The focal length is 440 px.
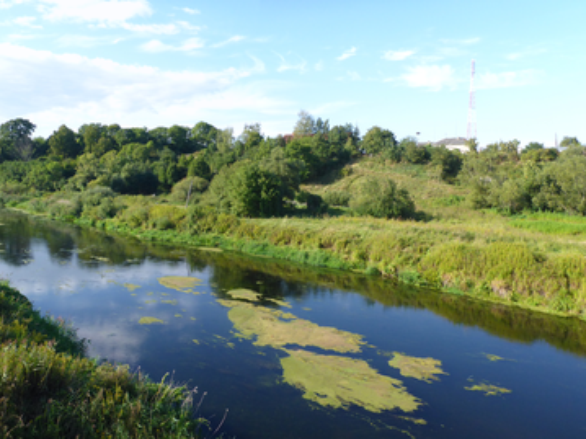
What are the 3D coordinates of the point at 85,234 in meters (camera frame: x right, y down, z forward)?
(-13.97, 1.00, 27.62)

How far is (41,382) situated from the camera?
15.8 feet

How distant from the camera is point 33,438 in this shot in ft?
13.6

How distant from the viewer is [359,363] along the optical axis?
9813 millimetres

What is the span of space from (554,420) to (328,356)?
403 cm

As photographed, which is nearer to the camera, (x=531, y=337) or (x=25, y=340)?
(x=25, y=340)

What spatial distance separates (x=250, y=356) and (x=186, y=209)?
1980cm

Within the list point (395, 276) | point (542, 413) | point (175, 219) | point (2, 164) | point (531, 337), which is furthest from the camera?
point (2, 164)

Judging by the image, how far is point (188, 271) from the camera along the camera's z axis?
18156mm

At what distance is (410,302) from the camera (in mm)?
15627

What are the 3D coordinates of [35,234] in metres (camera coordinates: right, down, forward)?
(-16.60, 0.95, 25.86)

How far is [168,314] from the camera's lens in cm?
1207

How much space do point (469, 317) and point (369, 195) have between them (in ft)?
51.3

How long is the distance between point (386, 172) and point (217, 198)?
82.7 feet

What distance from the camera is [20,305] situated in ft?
29.0

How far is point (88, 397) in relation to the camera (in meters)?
4.91

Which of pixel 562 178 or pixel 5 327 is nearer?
pixel 5 327

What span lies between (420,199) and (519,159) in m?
16.1

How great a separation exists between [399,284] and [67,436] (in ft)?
49.4

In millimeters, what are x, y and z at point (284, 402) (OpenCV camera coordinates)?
(-179, 3207, 7757)

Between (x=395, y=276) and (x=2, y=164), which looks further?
(x=2, y=164)

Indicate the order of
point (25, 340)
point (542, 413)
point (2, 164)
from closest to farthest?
point (25, 340) < point (542, 413) < point (2, 164)

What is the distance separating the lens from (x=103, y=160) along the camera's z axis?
205 ft
